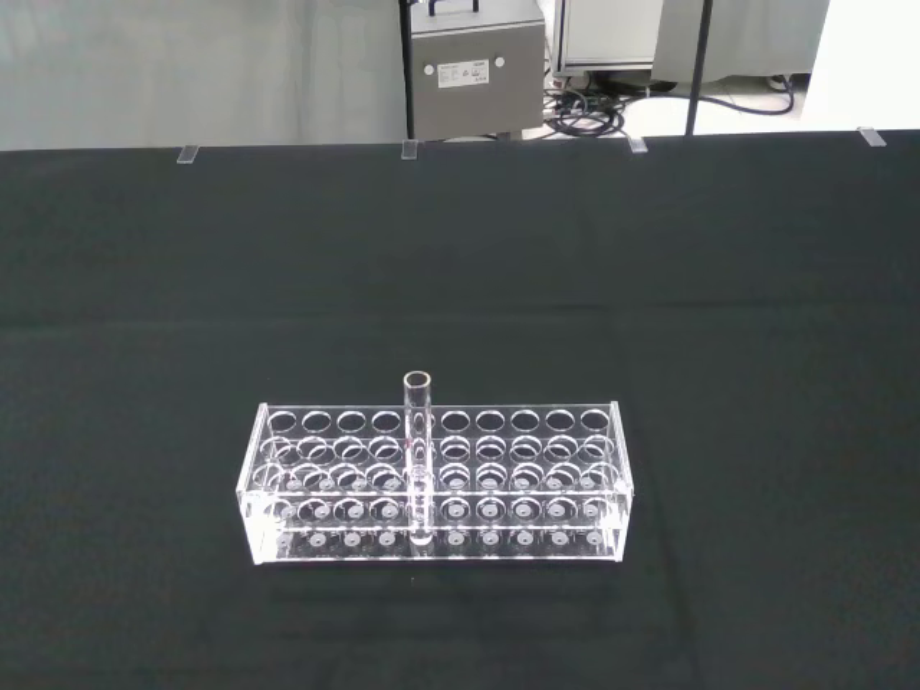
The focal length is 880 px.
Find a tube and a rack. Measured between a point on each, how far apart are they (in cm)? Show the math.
Tube: at (419, 453), depth ≈ 57.1 cm
Rack: at (434, 482), depth ≈ 59.7 cm
Gap in the image plane ≈ 2.5 cm
Depth gap = 59.7 − 57.1 = 2.6 cm
Total distance = √(gap in the image plane² + depth gap²) = √(2.5² + 2.6²) = 3.6 cm
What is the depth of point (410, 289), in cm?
83.3
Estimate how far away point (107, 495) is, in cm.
64.4
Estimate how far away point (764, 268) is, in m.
0.859
